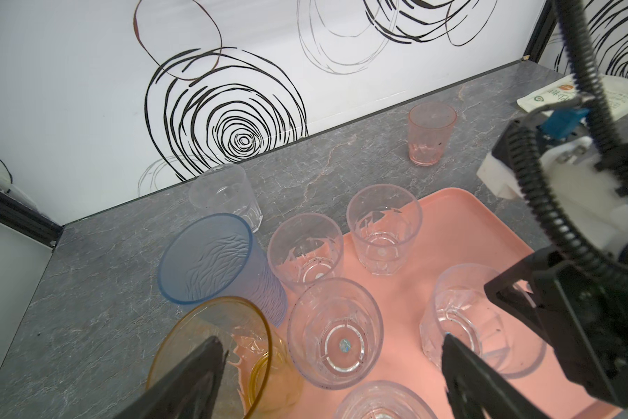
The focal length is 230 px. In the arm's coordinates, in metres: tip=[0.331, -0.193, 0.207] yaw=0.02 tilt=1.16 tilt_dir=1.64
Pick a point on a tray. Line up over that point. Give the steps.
Tray: at (464, 234)
Where the gripper would land: (349, 382)
Gap right in the picture: about 0.168 m
Gap up in the picture: about 0.167 m
Picture right, in the arm's axes = (cos(yaw), sin(yaw)) = (cos(0.02), sin(0.02)) = (1.000, 0.020)
Picture up, in the arm's axes = (-sin(yaw), cos(yaw)) = (-0.020, 1.000)
Move = gap right * picture right + gap up * picture up = 0.168 * (1.000, 0.020) + 0.167 * (-0.020, 1.000) = (0.165, 0.170) m
Target = tip + move = (0.331, -0.193) + (0.165, 0.170) = (0.496, -0.023) m
Distance to move = sqrt(0.165^2 + 0.170^2) = 0.237 m
Lined up before the move (within 0.02 m)? 0.237 >= 0.02, so no
